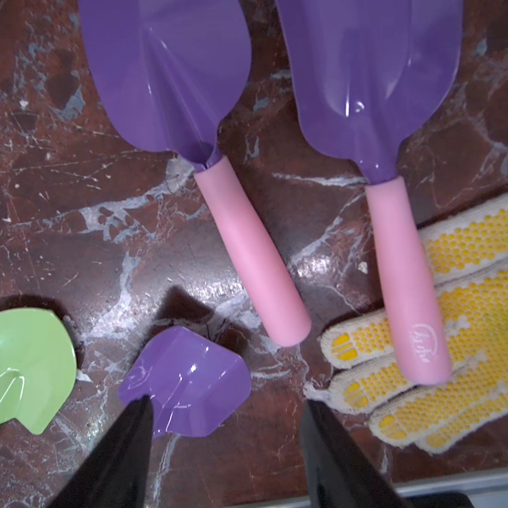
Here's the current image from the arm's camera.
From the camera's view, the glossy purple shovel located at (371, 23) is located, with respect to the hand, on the right.
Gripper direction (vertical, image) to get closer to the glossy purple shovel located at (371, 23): up.
